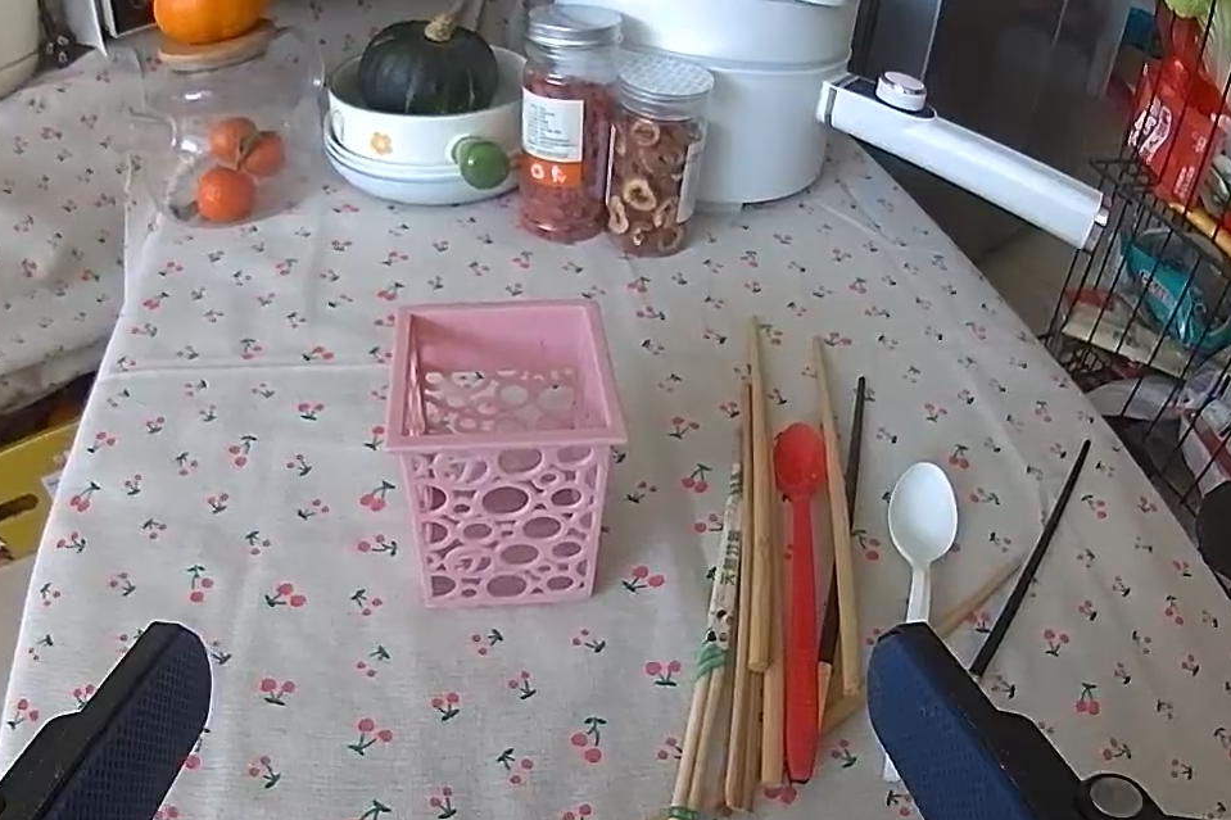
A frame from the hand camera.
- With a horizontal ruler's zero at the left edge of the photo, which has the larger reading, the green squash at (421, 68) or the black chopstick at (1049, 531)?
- The black chopstick
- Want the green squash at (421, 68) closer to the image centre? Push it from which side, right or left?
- Left
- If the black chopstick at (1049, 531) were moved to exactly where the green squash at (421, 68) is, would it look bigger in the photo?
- No
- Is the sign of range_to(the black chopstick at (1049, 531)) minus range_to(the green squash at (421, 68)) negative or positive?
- Negative
